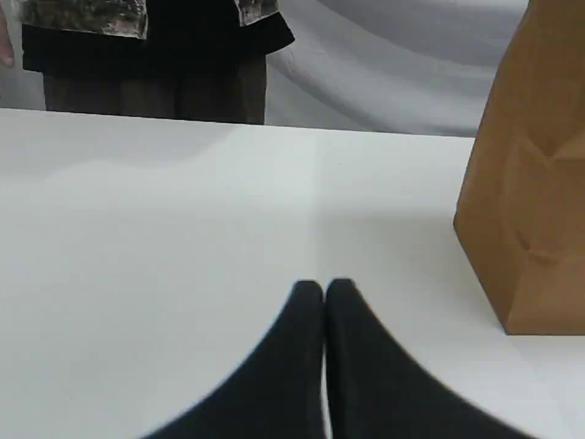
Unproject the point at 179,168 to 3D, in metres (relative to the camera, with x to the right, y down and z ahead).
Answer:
(-0.116, -0.052, 0.566)

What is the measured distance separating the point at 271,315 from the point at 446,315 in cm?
12.5

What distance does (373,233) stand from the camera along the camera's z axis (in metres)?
0.48

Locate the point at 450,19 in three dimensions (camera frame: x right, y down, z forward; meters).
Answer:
(0.330, -0.419, 1.122)

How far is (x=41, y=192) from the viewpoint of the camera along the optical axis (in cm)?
51.0

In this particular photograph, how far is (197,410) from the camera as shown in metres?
0.07

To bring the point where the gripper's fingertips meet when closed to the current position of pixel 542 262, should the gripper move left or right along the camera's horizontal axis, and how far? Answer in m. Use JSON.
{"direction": "right", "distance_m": 0.151}

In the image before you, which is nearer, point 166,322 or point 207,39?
point 166,322

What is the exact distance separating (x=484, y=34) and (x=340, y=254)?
0.88 meters

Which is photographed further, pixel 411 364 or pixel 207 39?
pixel 207 39

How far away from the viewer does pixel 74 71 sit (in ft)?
2.24

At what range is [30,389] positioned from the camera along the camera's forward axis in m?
0.32

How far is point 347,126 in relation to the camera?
1.35 meters

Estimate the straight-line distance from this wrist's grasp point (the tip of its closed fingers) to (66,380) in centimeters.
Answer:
25.6

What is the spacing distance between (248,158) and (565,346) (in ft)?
1.17

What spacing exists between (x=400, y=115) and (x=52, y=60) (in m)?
0.85

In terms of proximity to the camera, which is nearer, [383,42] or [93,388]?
[93,388]

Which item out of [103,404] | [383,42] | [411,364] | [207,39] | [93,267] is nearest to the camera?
[411,364]

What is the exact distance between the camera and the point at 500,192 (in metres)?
0.39

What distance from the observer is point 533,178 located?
33.5cm

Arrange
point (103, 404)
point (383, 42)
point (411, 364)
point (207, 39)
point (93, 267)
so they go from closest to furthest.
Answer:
point (411, 364) < point (103, 404) < point (93, 267) < point (207, 39) < point (383, 42)

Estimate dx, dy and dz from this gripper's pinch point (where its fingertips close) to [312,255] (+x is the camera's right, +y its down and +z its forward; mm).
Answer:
(10, 7, 325)

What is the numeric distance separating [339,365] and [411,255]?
1.254 ft

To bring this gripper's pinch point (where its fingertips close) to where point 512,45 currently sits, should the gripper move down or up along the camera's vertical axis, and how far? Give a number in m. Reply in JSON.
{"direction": "up", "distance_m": 0.143}

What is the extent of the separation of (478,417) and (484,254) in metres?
0.37

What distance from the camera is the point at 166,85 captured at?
2.381 ft

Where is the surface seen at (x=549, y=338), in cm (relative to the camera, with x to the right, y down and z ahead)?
(17.7, 8.2, 37.9)
